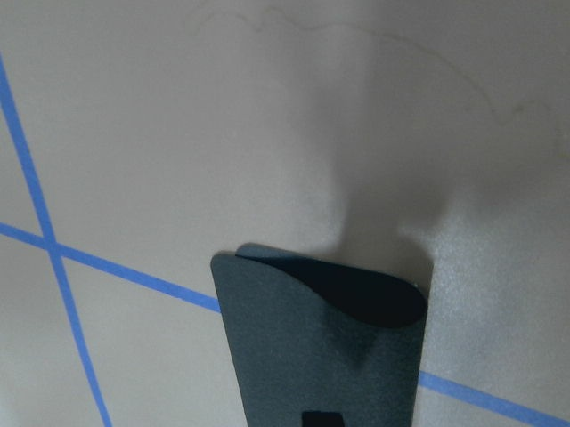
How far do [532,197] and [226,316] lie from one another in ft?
0.475

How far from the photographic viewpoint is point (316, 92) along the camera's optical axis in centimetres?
14.0

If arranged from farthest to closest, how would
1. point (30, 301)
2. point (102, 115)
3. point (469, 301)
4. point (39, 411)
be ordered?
1. point (39, 411)
2. point (30, 301)
3. point (102, 115)
4. point (469, 301)

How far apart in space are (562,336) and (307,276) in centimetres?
9.9

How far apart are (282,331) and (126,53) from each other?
0.136 metres

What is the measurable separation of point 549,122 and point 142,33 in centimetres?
14.0

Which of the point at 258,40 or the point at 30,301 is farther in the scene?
the point at 30,301

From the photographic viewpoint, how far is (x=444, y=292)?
16.2cm

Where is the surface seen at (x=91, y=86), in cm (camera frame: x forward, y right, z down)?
(17.4, -8.2, -5.3)

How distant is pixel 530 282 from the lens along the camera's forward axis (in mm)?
147

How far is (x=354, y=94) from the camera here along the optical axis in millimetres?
136

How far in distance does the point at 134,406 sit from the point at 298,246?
0.754ft

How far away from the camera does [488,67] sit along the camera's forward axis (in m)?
0.118

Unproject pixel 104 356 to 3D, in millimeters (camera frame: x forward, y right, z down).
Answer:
(294, -129, 104)

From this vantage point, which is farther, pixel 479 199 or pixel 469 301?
pixel 469 301

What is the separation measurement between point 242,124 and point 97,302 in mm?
172

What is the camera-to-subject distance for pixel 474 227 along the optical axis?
0.473 ft

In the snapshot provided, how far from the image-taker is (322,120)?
14.5 centimetres

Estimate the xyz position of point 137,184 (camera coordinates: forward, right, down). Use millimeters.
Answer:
(195, -70, -13)

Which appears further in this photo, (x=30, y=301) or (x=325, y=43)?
(x=30, y=301)

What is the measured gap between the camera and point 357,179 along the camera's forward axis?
151 mm

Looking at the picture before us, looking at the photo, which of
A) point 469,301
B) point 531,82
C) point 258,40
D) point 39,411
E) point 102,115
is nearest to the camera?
point 531,82

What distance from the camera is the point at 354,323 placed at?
16.8cm
